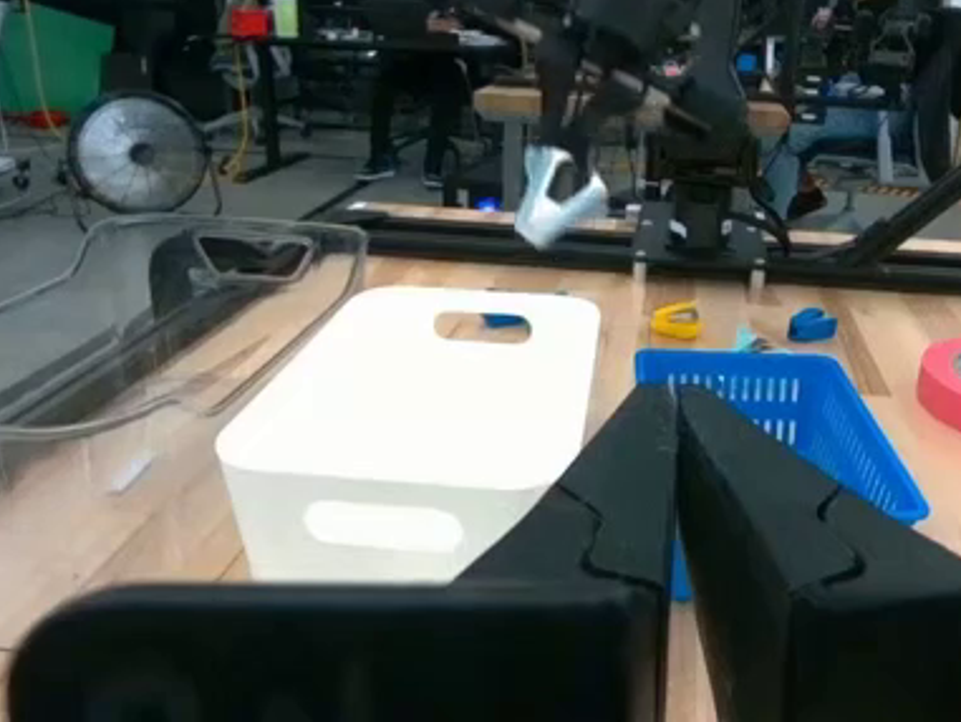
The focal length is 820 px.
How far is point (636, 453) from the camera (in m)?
0.08
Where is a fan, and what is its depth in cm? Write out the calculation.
Pixel: (137, 150)
Opposite edges: (69, 152), (208, 152)
Size in the image = 208 - 69 = 139 px
Actual size ≈ 56.6 cm
Distance from the camera = focal length × actual size / size in the image = 820 × 56.6 / 139 = 333.9 cm
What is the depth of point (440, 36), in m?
3.45
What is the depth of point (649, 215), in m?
0.82
